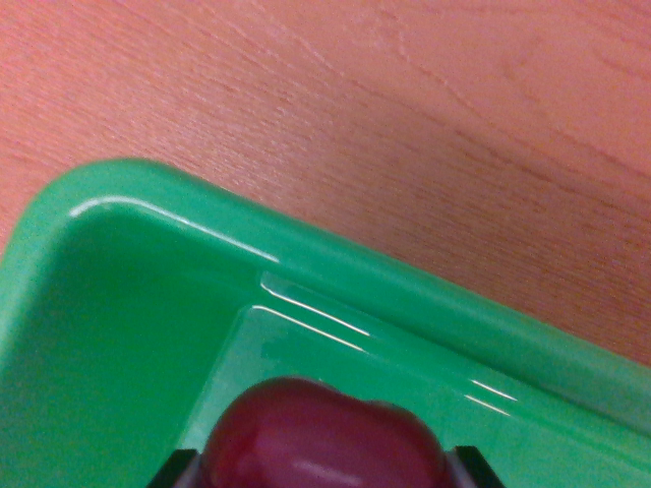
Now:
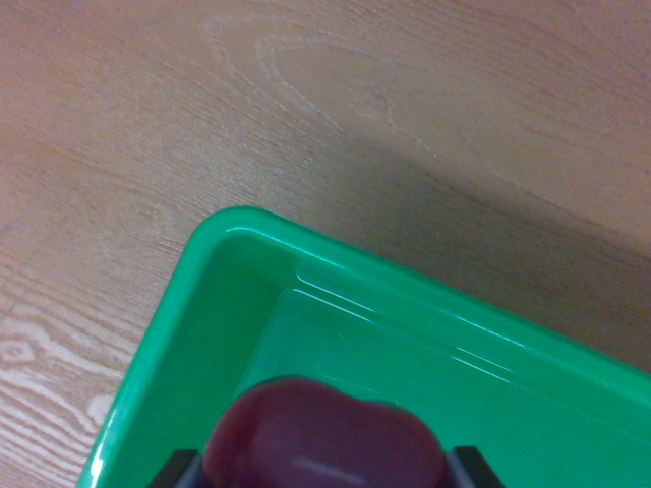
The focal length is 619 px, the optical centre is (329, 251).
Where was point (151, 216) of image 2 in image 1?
hidden
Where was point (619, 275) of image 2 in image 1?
out of view
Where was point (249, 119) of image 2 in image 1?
[191, 51]
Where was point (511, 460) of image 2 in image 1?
out of view
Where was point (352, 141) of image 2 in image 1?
[345, 84]
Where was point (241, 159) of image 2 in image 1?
[180, 110]
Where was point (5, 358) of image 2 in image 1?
out of view
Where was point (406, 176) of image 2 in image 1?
[426, 135]
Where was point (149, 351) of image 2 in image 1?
out of view
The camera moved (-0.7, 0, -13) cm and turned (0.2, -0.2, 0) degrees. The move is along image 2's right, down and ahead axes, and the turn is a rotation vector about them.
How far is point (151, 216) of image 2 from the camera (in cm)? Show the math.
Same point in image 1: hidden, so can't triangulate
Depth ≈ 40.2 cm
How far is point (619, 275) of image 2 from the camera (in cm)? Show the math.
Same point in image 1: out of view, so can't triangulate
Depth ≈ 38.1 cm
